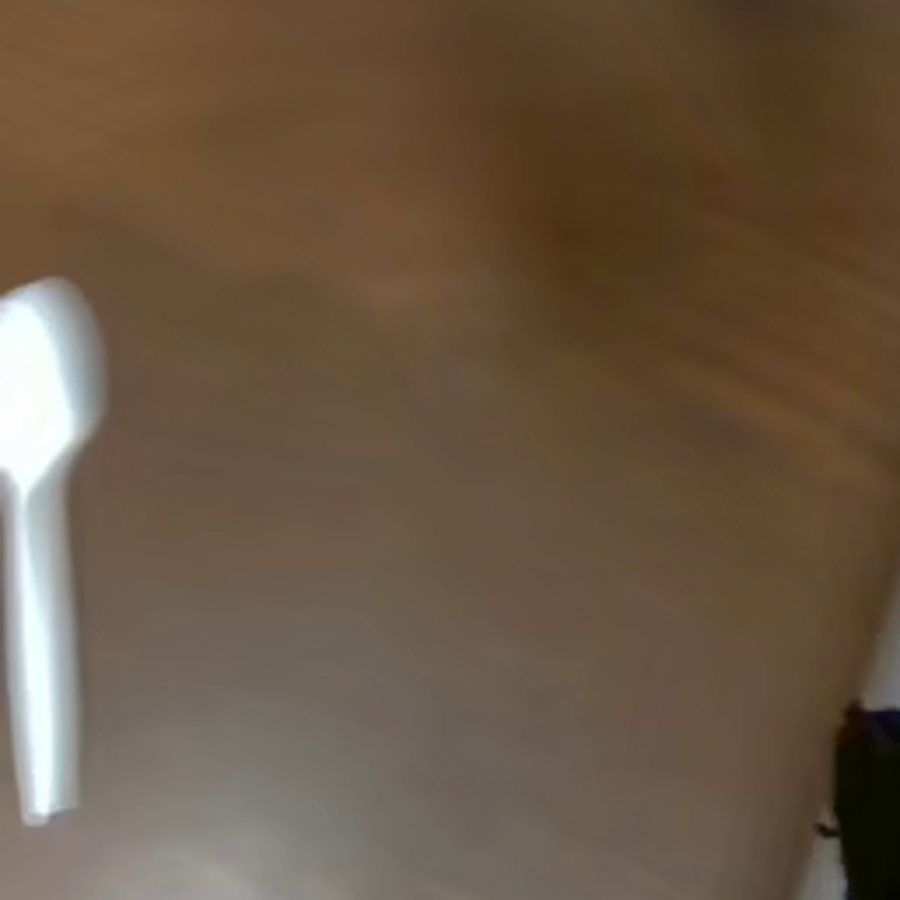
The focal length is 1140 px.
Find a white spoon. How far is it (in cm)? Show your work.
Position in the image: (26, 414)
Edges: (28, 285), (28, 821)
Size in pixels = 821 - 285 = 536 px
Real size ≈ 17.1 cm
Distance from the camera = focal length × real size / size in pixels = 1140 × 17.1 / 536 = 36.4 cm
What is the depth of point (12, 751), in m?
0.36
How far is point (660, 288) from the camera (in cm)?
36.9
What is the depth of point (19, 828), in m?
0.35
